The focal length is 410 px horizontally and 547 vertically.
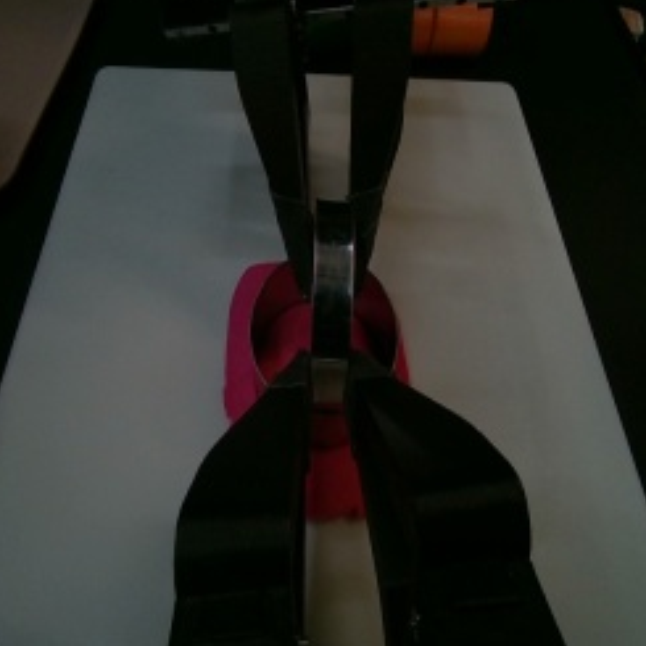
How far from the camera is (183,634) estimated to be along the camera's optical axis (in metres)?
0.07

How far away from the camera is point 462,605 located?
6.8 cm

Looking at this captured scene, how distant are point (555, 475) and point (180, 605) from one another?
150 mm

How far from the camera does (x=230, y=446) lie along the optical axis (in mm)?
91

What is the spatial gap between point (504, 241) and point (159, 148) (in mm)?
181

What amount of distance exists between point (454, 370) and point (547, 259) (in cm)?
7.0

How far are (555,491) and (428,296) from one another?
0.08 metres

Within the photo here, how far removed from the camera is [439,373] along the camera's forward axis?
0.18 metres

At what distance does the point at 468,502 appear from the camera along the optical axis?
7.3 cm

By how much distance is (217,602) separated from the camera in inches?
2.72

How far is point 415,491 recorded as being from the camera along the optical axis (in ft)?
0.25

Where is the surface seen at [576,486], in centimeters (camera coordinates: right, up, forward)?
(10.0, -4.8, 16.2)

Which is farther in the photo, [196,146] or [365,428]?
[196,146]

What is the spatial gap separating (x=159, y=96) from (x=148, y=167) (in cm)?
4.1

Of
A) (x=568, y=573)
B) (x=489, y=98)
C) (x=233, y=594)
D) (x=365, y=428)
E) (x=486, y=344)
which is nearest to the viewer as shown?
(x=233, y=594)

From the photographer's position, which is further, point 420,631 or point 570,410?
point 570,410

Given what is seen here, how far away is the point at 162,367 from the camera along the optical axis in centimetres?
17.0

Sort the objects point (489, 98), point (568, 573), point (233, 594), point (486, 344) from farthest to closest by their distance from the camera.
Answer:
point (489, 98) → point (486, 344) → point (568, 573) → point (233, 594)

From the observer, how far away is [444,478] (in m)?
0.08

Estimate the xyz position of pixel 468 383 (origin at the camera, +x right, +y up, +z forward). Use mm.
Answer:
(62, -19, 176)

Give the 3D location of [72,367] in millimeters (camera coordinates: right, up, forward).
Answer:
(-103, -14, 168)

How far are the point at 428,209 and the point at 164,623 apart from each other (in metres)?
0.17
